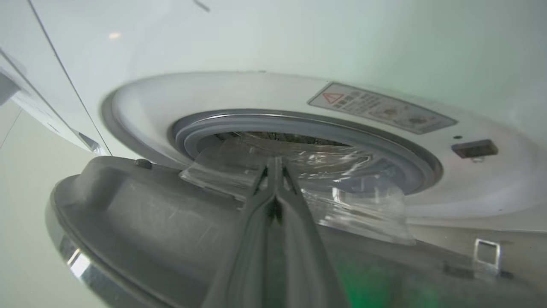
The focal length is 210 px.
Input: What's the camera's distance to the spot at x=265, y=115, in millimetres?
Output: Approximately 165 mm.
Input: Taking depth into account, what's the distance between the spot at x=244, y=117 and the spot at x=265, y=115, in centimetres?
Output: Approximately 1.8 cm.
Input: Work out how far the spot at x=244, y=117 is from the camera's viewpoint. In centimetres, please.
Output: Approximately 17.2 cm.
